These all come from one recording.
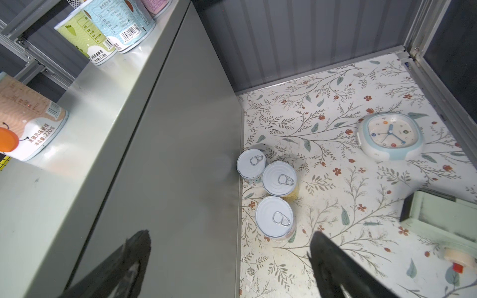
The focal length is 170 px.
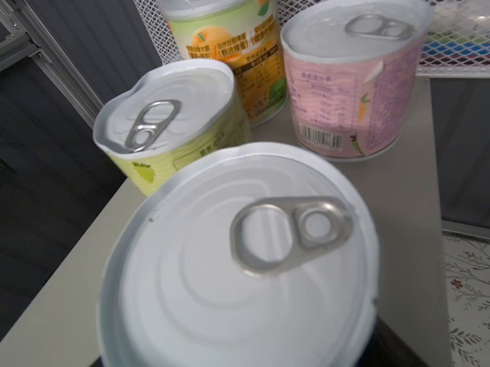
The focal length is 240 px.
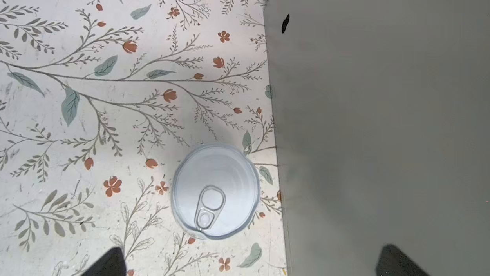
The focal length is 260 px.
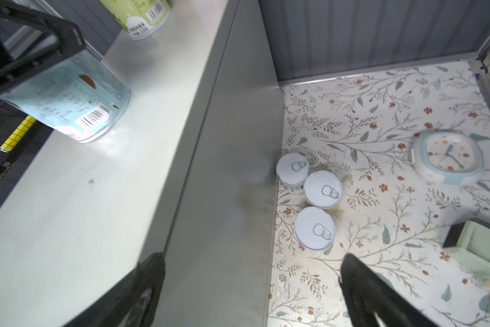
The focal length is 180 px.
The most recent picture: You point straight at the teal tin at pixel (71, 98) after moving 15.4 centimeters left and 6.0 centimeters up.
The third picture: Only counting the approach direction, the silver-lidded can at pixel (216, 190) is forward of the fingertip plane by 10.9 centimeters.
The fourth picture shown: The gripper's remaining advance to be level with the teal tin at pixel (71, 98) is 10.4 centimeters.
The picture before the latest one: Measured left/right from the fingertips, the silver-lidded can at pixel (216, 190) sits 2.7 centimeters left.
